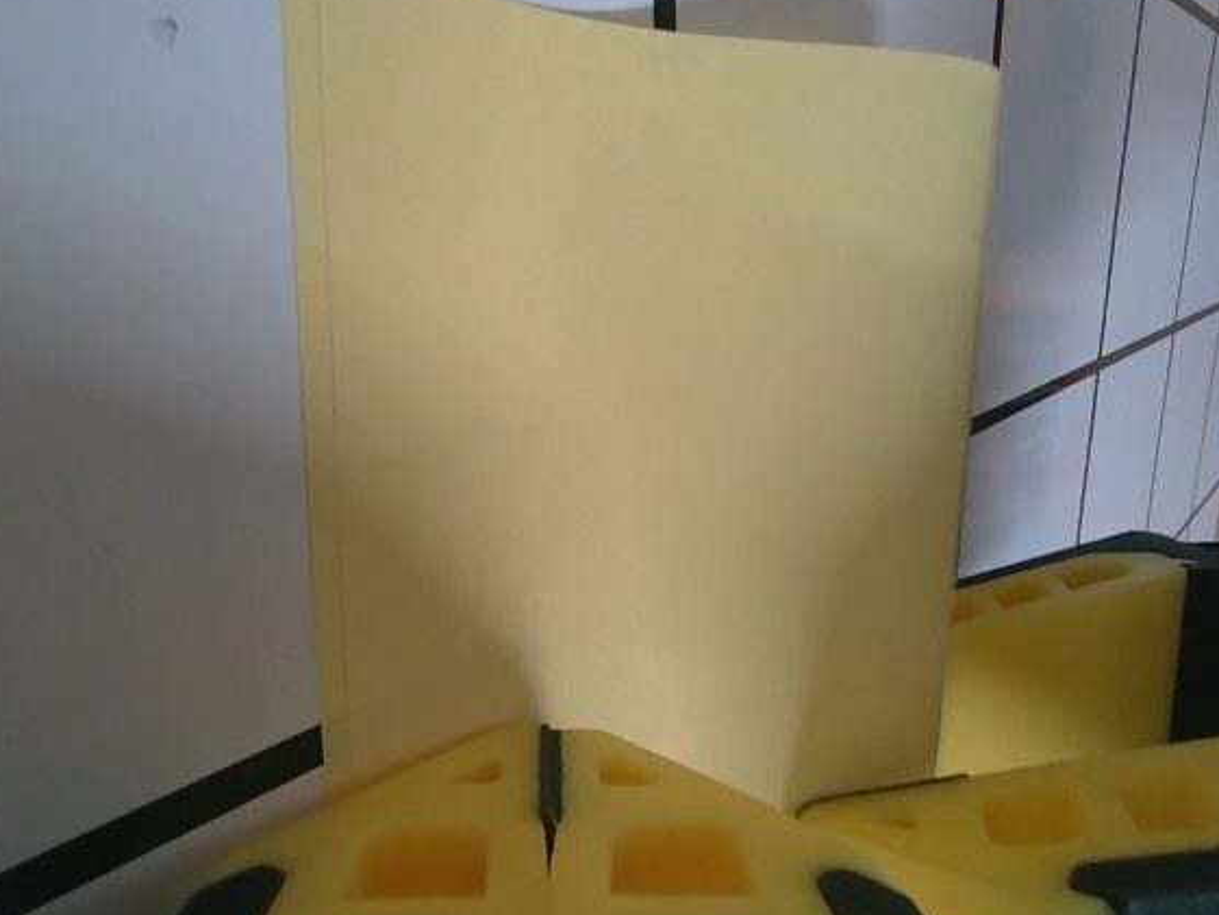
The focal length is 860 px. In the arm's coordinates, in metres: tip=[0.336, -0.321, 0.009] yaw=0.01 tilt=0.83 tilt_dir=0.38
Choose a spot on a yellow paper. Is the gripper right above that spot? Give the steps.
Yellow paper: pixel (639, 281)
Where the gripper would land: (528, 760)
Error right in the image ≈ 0.015 m
Error up in the image ≈ 0.053 m
Image right, in the arm's axes = (cos(yaw), sin(yaw)) = (cos(0.01), sin(0.01)) = (1.000, 0.010)
Image up, in the arm's axes = (-sin(yaw), cos(yaw)) = (-0.010, 1.000)
Move = error right × image right + error up × image up = 0.015 × (1.000, 0.010) + 0.053 × (-0.010, 1.000) = (0.014, 0.053) m
Goal = tip + move = (0.336, -0.321) + (0.014, 0.053) = (0.350, -0.268) m
Length of the move = √(0.014² + 0.053²) = 0.055 m
Lined up (within 0.02 m)? 0.055 ≥ 0.02, so no
